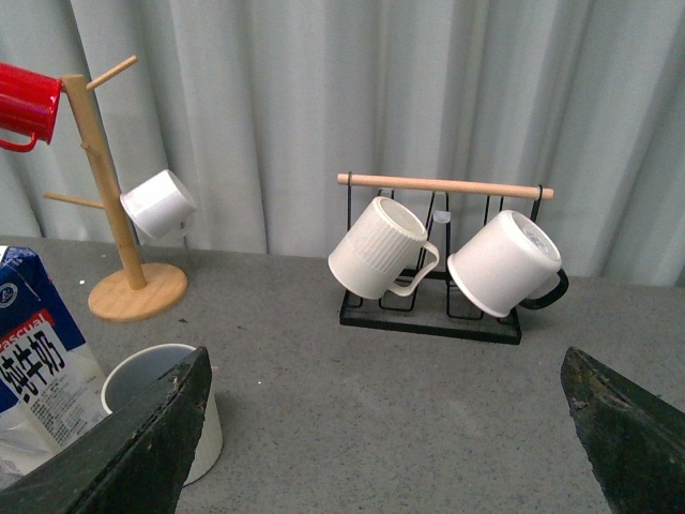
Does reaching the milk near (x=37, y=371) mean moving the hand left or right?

Left

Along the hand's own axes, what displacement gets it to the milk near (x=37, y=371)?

Left: 22.4 centimeters, then down: 14.7 centimeters, then forward: 14.3 centimeters

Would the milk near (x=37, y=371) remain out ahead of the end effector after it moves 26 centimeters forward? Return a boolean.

False

